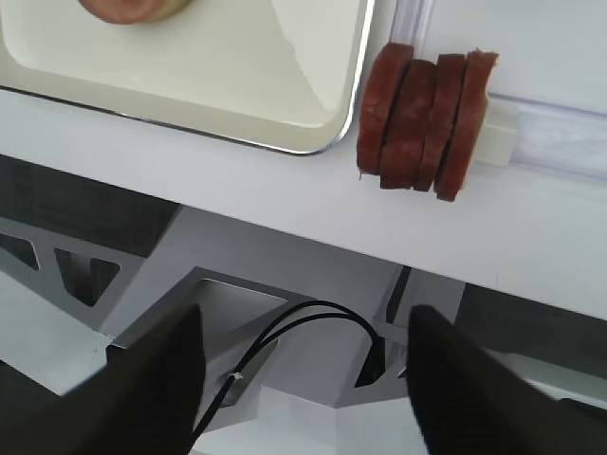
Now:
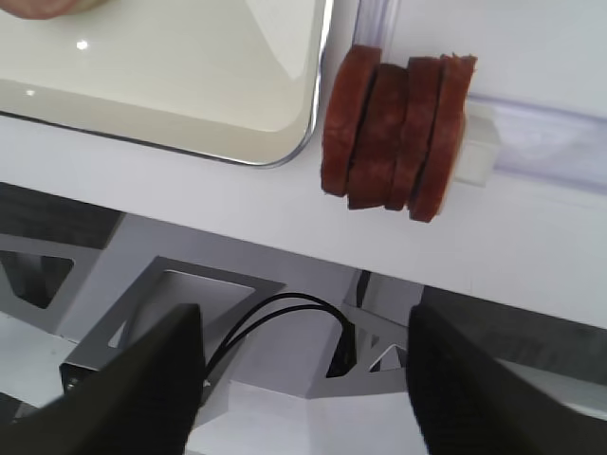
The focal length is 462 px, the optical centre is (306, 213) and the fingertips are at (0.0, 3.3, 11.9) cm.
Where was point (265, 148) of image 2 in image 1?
[307, 139]
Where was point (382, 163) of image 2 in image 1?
[412, 142]
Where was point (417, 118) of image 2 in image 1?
[444, 101]
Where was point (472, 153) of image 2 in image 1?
[494, 137]
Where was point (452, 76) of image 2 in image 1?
[476, 65]
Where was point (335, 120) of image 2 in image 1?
[370, 98]
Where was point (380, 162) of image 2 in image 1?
[410, 141]
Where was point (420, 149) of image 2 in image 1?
[446, 127]
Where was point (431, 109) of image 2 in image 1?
[456, 92]
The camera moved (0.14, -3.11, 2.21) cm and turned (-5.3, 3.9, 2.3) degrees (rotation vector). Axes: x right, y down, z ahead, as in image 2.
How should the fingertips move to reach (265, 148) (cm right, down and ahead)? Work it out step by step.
In image 1: (307, 139)
Lens distortion: small
Without the rotation = (307, 139) rotated by (5.3, -3.9, -2.3) degrees = (271, 95)
Parallax in y = 95 - 148 = -53 px
Pixels from centre = 95 - 213 = -118 px
Depth = (focal length · move down - pixels from centre · move ahead) / parallax = (462 · (-3.11) - (-118) · 2.21) / (-53) = (-1436.82 - (-260.78)) / (-53) = -1176.04 / (-53) = 22.2 cm
Right of the camera = (x - centre x) · depth / focal length = (265 - 306) · 22.2 / 462 = -2.0 cm
Down from the camera = (y - centre y) · depth / focal length = (148 - 213) · 22.2 / 462 = -3.1 cm
Offset = (right, down, depth) - fingertips = (-2.0, -3.1, 22.2) - (0.0, 3.3, 11.9) = (-2.0, -6.4, 10.3) cm
Between the fingers? no
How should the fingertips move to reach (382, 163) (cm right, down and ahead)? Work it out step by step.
In image 1: (412, 142)
Lens distortion: small
Without the rotation = (412, 142) rotated by (5.3, -3.9, -2.3) degrees = (377, 95)
Parallax in y = 95 - 163 = -68 px
Pixels from centre = 95 - 213 = -118 px
Depth = (focal length · move down - pixels from centre · move ahead) / parallax = (462 · (-3.11) - (-118) · 2.21) / (-68) = (-1436.82 - (-260.78)) / (-68) = -1176.04 / (-68) = 17.3 cm
Right of the camera = (x - centre x) · depth / focal length = (382 - 306) · 17.3 / 462 = 2.8 cm
Down from the camera = (y - centre y) · depth / focal length = (163 - 213) · 17.3 / 462 = -1.9 cm
Offset = (right, down, depth) - fingertips = (2.8, -1.9, 17.3) - (0.0, 3.3, 11.9) = (2.8, -5.2, 5.4) cm
Between the fingers? no
